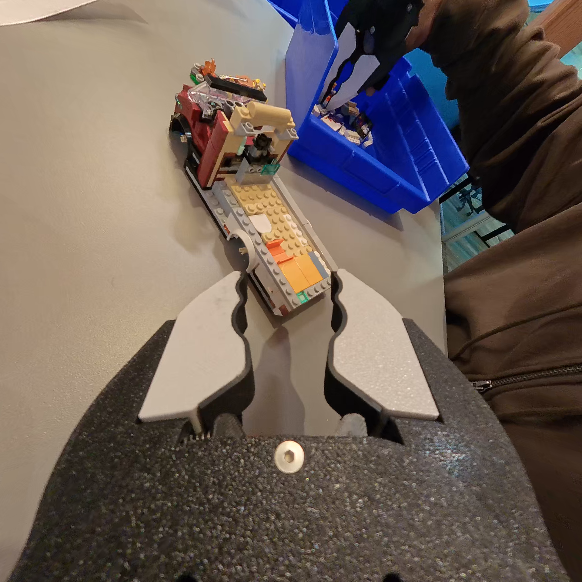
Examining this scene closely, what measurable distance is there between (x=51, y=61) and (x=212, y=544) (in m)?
0.282

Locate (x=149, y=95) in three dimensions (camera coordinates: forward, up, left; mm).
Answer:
(205, 164, 119)

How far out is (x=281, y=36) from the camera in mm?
436

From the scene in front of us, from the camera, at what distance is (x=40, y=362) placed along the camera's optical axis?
0.346 ft

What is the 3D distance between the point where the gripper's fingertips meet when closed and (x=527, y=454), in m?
0.229

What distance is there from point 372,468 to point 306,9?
48.7cm

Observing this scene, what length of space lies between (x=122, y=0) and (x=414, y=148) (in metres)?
0.380

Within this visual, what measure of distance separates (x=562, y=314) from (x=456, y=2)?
1.321ft

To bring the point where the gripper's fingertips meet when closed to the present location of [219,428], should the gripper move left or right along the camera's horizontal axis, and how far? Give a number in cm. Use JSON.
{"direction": "left", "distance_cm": 1.6}

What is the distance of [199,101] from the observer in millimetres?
169

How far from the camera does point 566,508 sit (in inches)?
6.33

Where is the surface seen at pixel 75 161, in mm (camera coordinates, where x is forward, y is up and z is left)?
(149, 79, 132)

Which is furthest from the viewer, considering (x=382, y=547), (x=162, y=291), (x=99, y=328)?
(x=162, y=291)

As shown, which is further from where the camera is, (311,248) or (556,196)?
(556,196)

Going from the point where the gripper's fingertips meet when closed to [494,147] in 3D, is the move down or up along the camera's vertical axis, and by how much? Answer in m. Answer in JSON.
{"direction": "up", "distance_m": 0.221}

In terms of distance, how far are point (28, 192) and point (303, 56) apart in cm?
31.6

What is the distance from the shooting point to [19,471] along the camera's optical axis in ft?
0.298

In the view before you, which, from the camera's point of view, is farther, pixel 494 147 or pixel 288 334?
pixel 494 147

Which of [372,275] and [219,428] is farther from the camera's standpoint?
[372,275]

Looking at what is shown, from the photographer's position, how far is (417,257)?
13.95 inches

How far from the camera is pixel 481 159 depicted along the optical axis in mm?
410

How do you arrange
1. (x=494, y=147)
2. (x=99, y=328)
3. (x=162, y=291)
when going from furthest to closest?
(x=494, y=147) > (x=162, y=291) > (x=99, y=328)

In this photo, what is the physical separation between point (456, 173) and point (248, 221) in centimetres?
29.2

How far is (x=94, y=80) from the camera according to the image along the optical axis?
18.2cm

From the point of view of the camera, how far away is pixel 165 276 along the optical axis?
0.149 meters

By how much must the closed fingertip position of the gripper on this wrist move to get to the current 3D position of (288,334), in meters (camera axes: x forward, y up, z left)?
(0.036, -0.042, 0.001)

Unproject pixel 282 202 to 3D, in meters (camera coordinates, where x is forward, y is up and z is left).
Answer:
(0.207, 0.075, 0.007)
